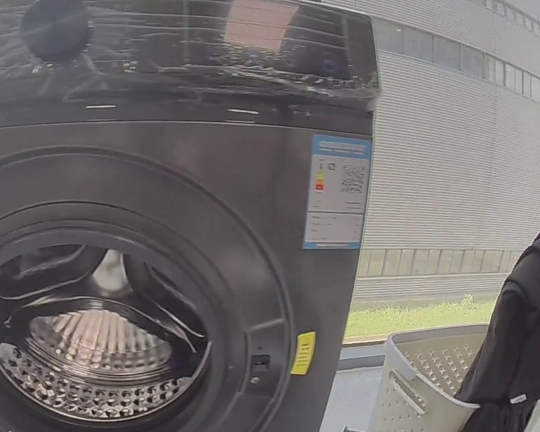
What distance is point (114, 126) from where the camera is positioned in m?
0.27

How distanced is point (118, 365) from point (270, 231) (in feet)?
1.40

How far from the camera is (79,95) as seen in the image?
0.833 ft

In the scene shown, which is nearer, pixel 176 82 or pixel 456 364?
pixel 176 82

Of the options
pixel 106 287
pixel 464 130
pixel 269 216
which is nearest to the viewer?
pixel 269 216

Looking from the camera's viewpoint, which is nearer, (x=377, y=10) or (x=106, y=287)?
(x=106, y=287)

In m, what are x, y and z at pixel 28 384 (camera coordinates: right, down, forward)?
(-0.340, 0.243, 0.377)

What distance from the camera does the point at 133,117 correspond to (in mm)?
275

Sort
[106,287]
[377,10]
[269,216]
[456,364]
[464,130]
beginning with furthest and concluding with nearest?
[464,130]
[377,10]
[456,364]
[106,287]
[269,216]

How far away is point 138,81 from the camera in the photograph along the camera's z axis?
0.27 m

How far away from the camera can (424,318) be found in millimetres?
1339

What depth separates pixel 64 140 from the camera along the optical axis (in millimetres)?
259

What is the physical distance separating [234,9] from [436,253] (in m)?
1.23

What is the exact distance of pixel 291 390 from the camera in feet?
1.26

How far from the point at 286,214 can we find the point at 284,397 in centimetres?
22.1

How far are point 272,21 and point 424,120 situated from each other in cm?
98.8

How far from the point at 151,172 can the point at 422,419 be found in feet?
2.03

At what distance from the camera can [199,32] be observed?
0.28 m

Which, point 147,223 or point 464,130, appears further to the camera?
point 464,130

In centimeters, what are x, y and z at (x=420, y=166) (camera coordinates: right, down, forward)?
(50.6, -16.9, 116.6)

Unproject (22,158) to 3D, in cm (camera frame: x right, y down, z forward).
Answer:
(-21.1, -5.8, 25.0)

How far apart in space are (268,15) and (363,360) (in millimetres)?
1188

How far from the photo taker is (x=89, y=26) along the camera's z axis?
0.25m
